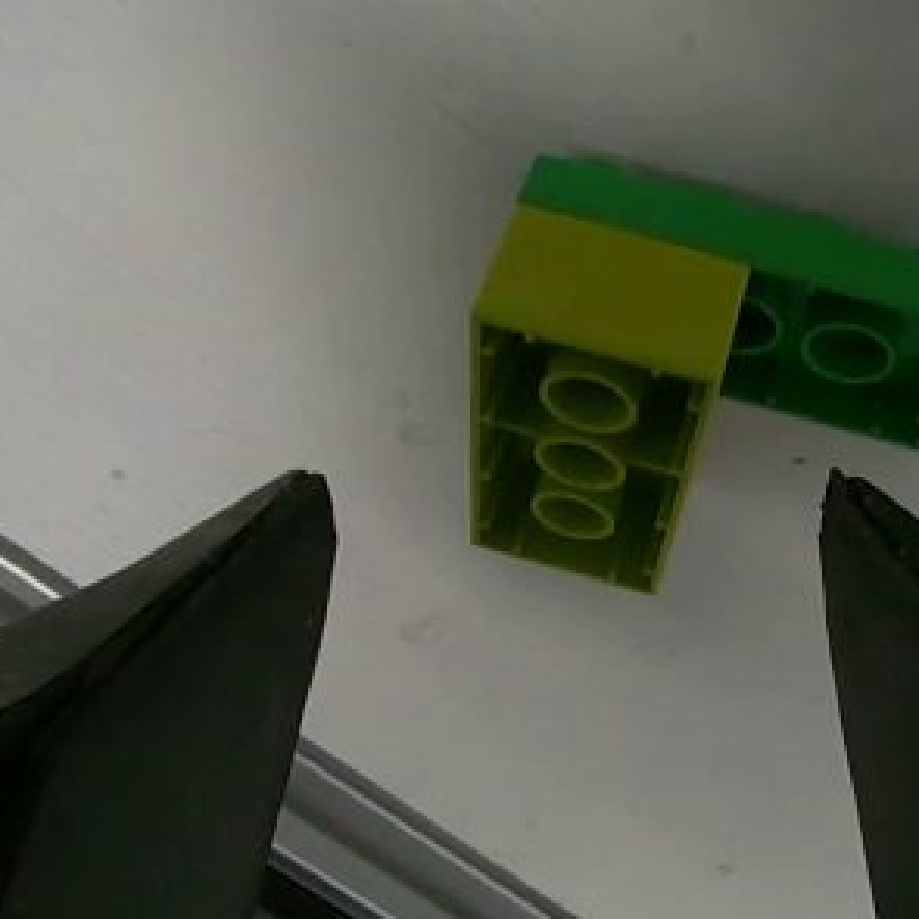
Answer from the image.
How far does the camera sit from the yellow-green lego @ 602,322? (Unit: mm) Roughly 152 mm.
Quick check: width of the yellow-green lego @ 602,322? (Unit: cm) It's about 3 cm across.
